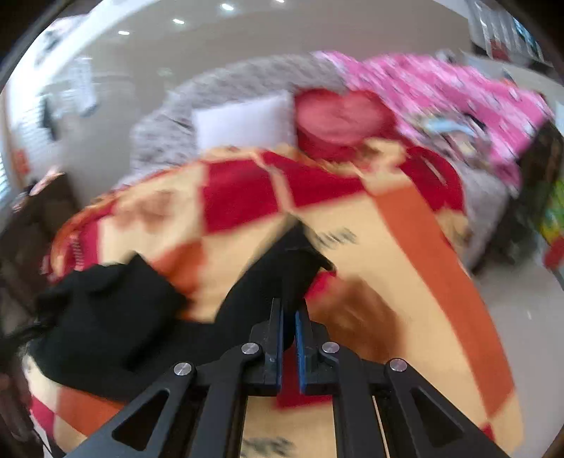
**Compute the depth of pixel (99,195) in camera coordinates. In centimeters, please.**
Somewhere near 121.5 centimeters.

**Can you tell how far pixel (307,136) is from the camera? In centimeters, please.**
Approximately 77.7 centimeters.

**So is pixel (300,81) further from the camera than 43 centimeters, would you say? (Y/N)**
Y

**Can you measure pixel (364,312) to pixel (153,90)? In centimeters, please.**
Somewhere around 144.5 centimeters.

